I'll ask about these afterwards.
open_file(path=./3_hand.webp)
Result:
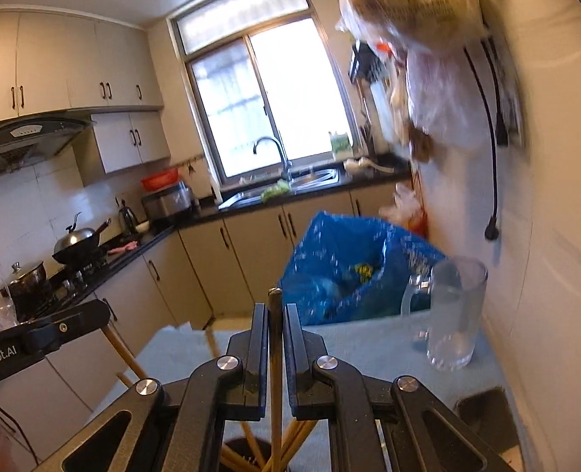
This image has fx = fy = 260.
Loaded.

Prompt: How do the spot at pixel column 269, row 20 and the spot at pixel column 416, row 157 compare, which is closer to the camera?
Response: The spot at pixel column 416, row 157

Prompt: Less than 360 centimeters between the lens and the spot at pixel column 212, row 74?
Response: Yes

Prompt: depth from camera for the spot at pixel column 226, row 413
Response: 6.2 centimeters

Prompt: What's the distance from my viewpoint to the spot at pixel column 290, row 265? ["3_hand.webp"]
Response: 69.6 centimeters

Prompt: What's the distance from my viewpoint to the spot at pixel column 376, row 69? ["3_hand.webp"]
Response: 113.4 centimeters

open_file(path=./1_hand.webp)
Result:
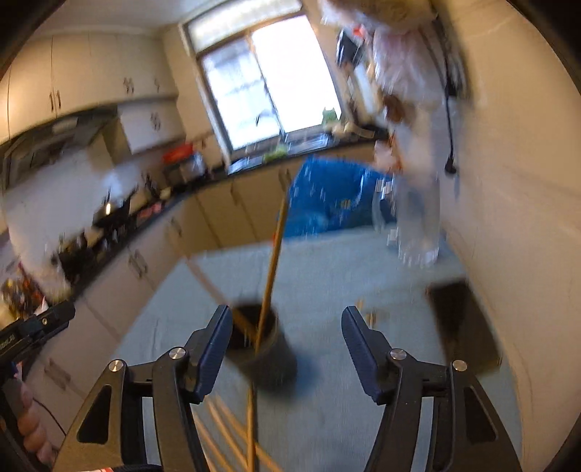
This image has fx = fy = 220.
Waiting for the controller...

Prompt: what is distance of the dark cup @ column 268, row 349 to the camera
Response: 20.0 centimeters

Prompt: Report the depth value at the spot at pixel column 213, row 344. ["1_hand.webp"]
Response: 8.3 centimeters

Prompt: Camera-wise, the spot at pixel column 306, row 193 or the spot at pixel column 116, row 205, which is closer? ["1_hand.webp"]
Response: The spot at pixel column 306, row 193

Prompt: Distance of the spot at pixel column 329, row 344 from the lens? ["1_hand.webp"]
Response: 28.5 centimeters

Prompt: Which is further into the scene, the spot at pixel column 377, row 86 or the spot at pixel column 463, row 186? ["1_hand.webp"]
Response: The spot at pixel column 377, row 86

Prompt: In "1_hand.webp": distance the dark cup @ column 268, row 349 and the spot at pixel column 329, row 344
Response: 11.9 centimeters

